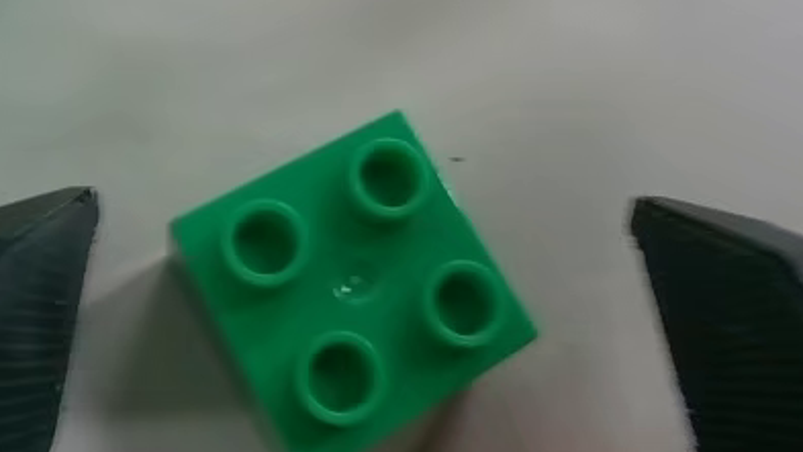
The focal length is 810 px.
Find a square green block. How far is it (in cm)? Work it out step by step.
Location: (356, 299)
Edges: (281, 167), (422, 412)
Apparent span = √((422 − 281)² + (412 − 167)²) = 283 px
True span ≈ 3.3 cm
Depth = focal length × true span / apparent span = 810 × 3.3 / 283 = 9.4 cm
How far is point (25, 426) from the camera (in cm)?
7.6
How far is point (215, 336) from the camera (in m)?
0.109
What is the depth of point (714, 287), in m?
0.081
